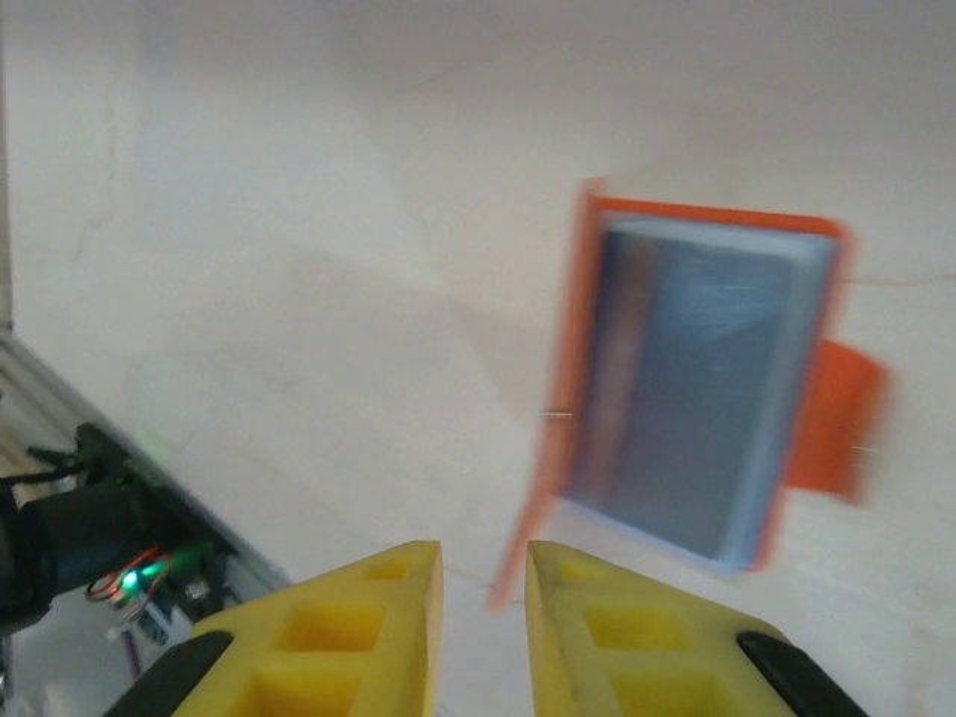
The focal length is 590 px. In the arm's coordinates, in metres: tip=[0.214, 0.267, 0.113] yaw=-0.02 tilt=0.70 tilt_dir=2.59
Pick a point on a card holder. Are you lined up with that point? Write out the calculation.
Card holder: pixel (702, 389)
Where the gripper would land if lowered straight down: (684, 433)
Gap right in the picture ≈ 0.005 m
Gap up in the picture ≈ 0.014 m
Picture right, in the arm's axes = (cos(yaw), sin(yaw)) = (cos(-0.02), sin(-0.02)) = (1.000, -0.020)
Picture up, in the arm's axes = (-sin(yaw), cos(yaw)) = (0.020, 1.000)
Move = gap right × picture right + gap up × picture up = 0.005 × (1.000, -0.020) + 0.014 × (0.020, 1.000) = (0.005, 0.014) m
New position = tip + move = (0.214, 0.267) + (0.005, 0.014) = (0.219, 0.281) m
Distance to move = √(0.005² + 0.014²) = 0.015 m
Lined up (within 0.02 m)? 0.015 < 0.02, so yes
